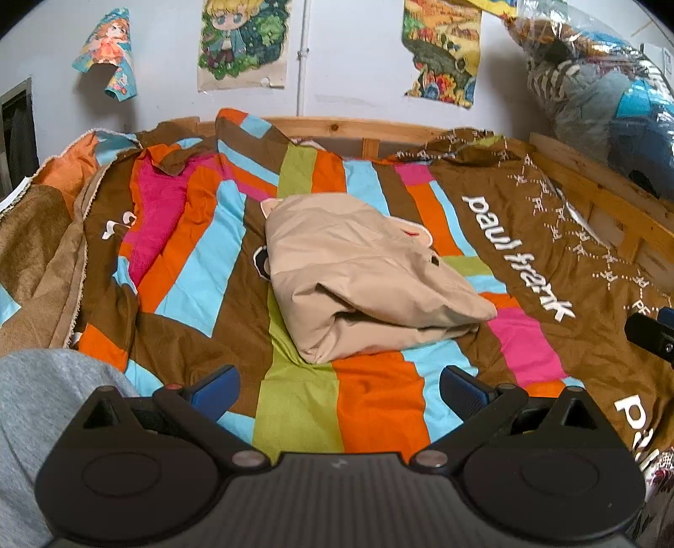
camera-to-striped bedspread at [197, 270] distance: 37 centimeters
sensor-to-beige garment at [362, 274] distance: 35 centimeters
measured distance the spot at [481, 143] to the beige garment at [362, 274]: 67 centimeters
the spot at [401, 102] z distance from camera: 80 centimeters
deeper object, the spot at [370, 202] vs the spot at [247, 236]: the spot at [370, 202]
measured distance the striped bedspread at [197, 270] to the spot at [370, 202]: 44 centimeters
the spot at [277, 257] distance from lens: 38 centimeters
